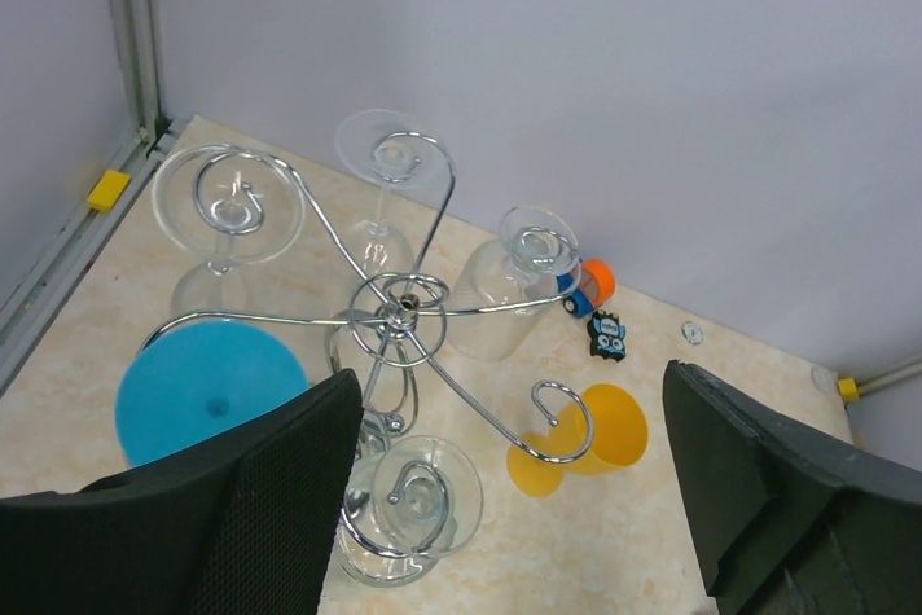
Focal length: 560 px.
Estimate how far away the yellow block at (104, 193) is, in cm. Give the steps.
True span ≈ 5.1 cm
Endpoints: (95, 208), (120, 172)
Span in the image = √((120 - 95)² + (208 - 172)²) = 44 px
Distance from the camera = focal length × true span / span in the image = 560 × 5.1 / 44 = 64.9 cm
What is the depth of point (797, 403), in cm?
93.1
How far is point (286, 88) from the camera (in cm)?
64.8
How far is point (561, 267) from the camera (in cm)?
36.0
